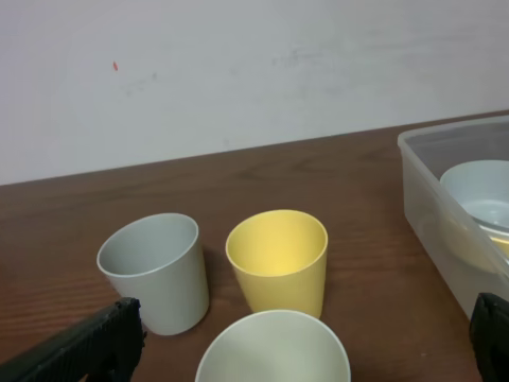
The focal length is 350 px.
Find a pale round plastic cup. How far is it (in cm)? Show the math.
Location: (150, 258)
Edges: (130, 223), (202, 316)
Apparent span = √((202 − 130)² + (316 − 223)²) = 118 px
True span ≈ 10.1 cm
Depth = focal length × true span / apparent span = 350 × 10.1 / 118 = 30.0 cm
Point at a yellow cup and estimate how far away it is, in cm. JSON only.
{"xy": [277, 243], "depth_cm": 30.0}
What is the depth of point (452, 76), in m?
0.569
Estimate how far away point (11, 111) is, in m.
0.519
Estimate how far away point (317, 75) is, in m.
0.544
